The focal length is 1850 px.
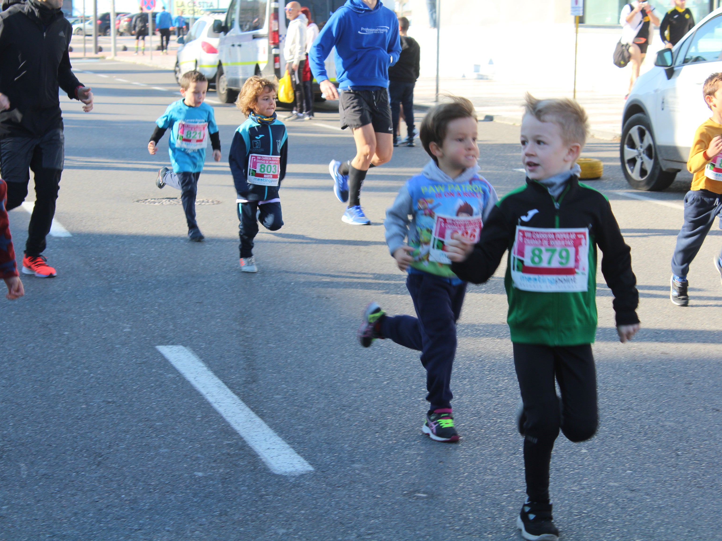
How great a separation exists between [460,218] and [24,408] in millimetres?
2319

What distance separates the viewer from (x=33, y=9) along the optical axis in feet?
40.5

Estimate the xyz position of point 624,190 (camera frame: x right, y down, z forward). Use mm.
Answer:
(2927, -885, 20572)

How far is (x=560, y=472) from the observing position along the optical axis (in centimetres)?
731

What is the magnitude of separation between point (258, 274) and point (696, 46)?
7023 millimetres

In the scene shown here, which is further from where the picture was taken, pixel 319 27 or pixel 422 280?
pixel 319 27

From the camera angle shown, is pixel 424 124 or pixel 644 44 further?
pixel 644 44

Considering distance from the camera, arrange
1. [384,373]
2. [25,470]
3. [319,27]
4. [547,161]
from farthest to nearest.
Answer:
1. [319,27]
2. [384,373]
3. [25,470]
4. [547,161]

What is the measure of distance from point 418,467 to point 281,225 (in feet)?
21.5

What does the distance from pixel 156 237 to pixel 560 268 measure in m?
10.3

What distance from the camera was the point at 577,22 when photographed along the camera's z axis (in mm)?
34826

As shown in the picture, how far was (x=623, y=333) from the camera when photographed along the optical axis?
20.7 ft

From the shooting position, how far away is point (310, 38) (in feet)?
111

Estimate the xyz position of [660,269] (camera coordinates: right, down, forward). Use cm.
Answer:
(224, 0, 1391)

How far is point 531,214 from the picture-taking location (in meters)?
6.17

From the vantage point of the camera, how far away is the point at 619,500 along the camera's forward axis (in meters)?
6.80

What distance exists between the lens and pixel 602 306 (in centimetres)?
1214

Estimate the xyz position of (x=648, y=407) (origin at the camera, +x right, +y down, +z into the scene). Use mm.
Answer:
(1341, 640, 8637)

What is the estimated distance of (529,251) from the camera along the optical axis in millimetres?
6193

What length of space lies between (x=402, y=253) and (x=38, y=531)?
71.5 inches

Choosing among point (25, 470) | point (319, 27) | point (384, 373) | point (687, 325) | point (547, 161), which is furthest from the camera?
point (319, 27)

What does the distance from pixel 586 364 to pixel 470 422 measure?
217 centimetres

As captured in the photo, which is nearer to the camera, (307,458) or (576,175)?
(576,175)
